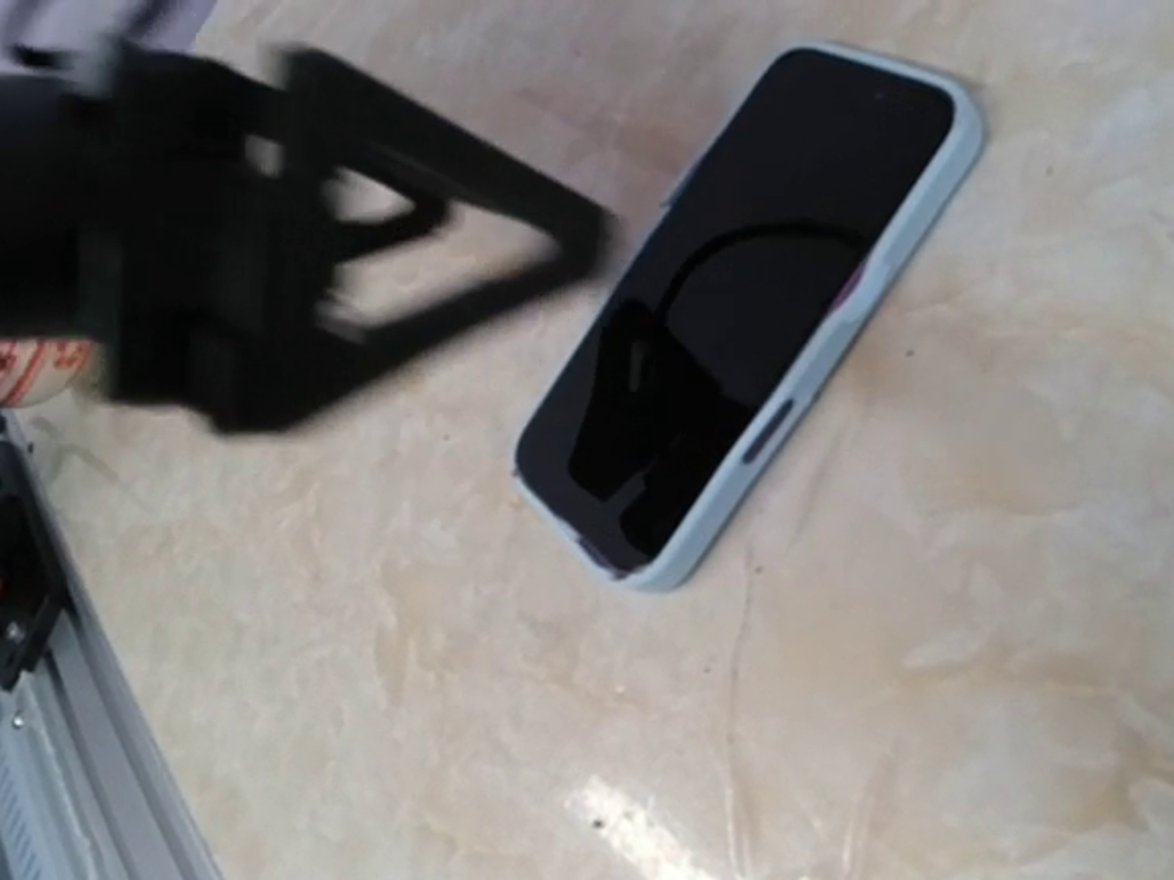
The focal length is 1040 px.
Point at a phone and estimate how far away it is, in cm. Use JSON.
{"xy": [783, 235], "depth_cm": 26.0}
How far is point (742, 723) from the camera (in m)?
0.239
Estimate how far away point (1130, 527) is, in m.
0.198
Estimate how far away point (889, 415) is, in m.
0.241
